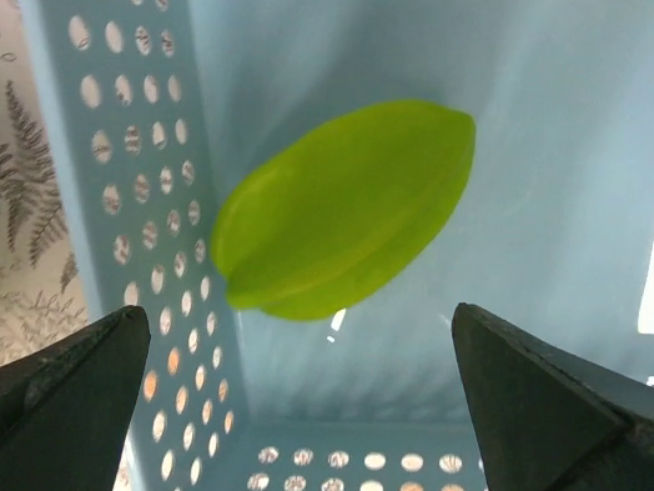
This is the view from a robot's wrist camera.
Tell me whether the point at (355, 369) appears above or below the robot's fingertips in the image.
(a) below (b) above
a
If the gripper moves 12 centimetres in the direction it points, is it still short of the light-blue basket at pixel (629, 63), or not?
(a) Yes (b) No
b
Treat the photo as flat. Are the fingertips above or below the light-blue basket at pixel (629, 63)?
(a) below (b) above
a
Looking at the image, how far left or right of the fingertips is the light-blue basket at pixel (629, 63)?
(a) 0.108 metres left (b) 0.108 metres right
b
